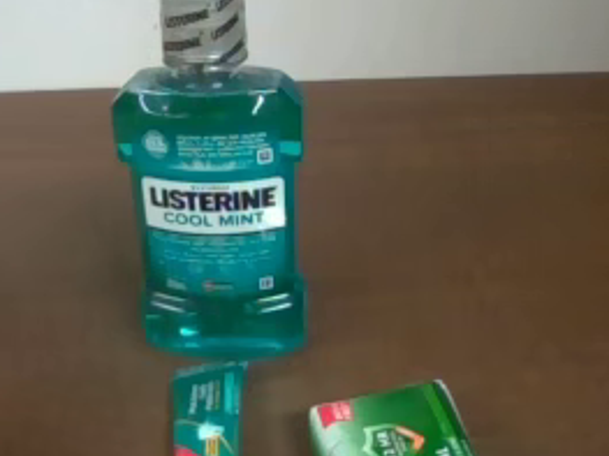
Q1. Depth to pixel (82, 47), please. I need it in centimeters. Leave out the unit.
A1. 59.8

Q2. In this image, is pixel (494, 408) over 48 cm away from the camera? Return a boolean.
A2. false

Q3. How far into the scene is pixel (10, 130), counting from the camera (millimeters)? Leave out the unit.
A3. 544

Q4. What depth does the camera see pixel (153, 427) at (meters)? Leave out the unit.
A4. 0.320

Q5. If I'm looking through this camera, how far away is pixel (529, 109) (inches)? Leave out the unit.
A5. 22.6

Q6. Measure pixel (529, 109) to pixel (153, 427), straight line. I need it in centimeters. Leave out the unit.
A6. 38.6

